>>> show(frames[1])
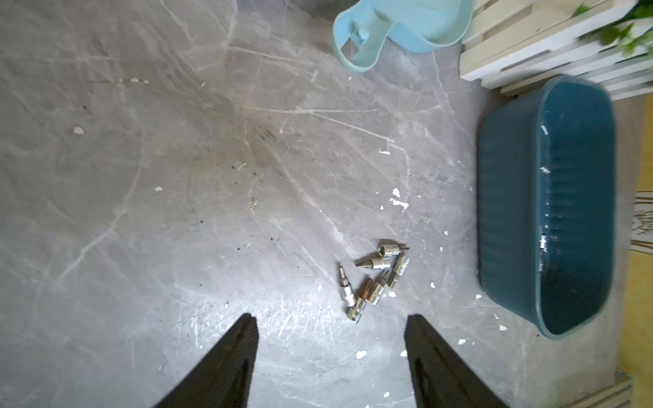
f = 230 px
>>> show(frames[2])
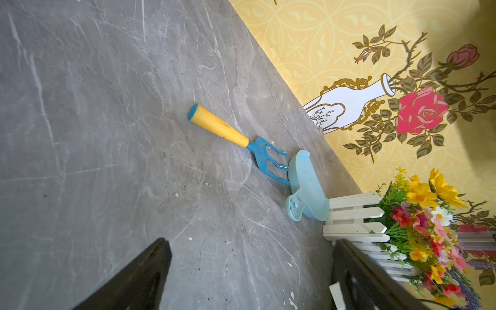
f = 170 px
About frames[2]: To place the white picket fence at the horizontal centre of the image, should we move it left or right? Left
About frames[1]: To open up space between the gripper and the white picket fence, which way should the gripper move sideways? Left
